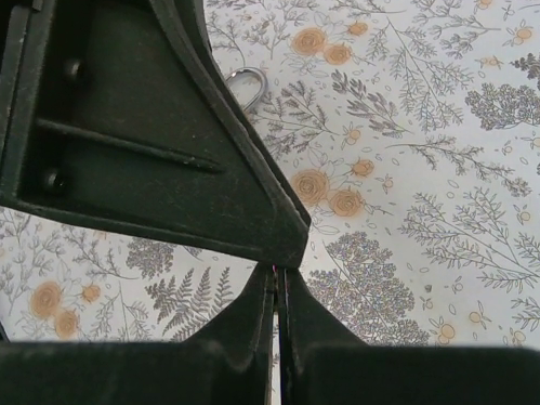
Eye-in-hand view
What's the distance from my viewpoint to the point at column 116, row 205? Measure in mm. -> The point at column 116, row 205 sits about 125 millimeters away.
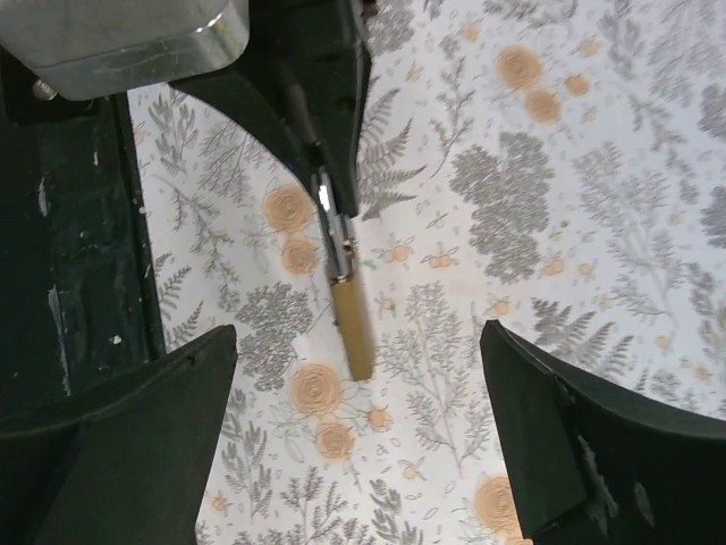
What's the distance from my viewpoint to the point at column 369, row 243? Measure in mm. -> The point at column 369, row 243 sits about 364 millimeters away.
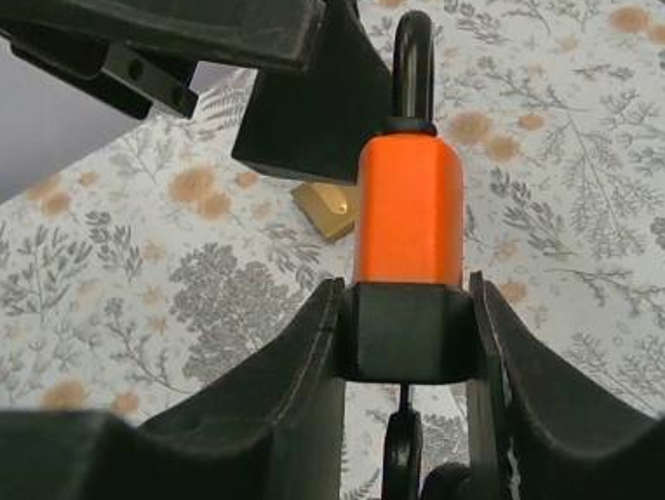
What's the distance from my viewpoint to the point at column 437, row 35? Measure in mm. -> The point at column 437, row 35 sits about 686 millimeters away.
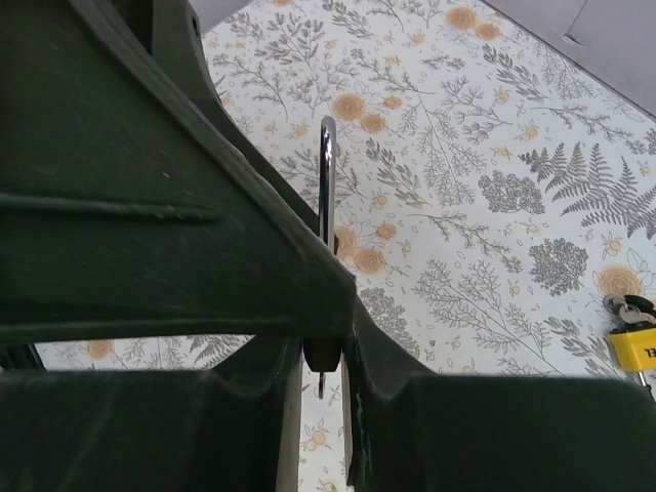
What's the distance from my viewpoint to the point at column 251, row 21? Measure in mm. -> The point at column 251, row 21 sits about 574 millimeters away.
